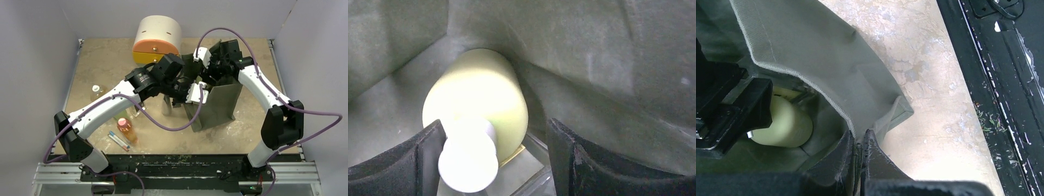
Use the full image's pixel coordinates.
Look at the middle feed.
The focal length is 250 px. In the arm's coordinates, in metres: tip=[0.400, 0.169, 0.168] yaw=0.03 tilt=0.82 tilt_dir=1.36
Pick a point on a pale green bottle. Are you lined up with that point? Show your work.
Pale green bottle: pixel (481, 97)
Going straight down, the gripper lands at: (496, 123)
Error right in the image ~ -0.010 m
Error up in the image ~ 0.016 m
Image right, in the arm's axes = (cos(yaw), sin(yaw)) = (cos(0.03), sin(0.03)) = (1.000, 0.030)
Image up, in the arm's axes = (-sin(yaw), cos(yaw)) = (-0.030, 1.000)
Move = error right * image right + error up * image up = -0.010 * (1.000, 0.030) + 0.016 * (-0.030, 1.000) = (-0.010, 0.016) m
Goal = tip + move = (0.400, 0.169) + (-0.010, 0.016) = (0.390, 0.185) m
Length of the move = sqrt((-0.010)**2 + 0.016**2) = 0.019 m
Lined up (within 0.02 m)? 0.019 < 0.02, so yes
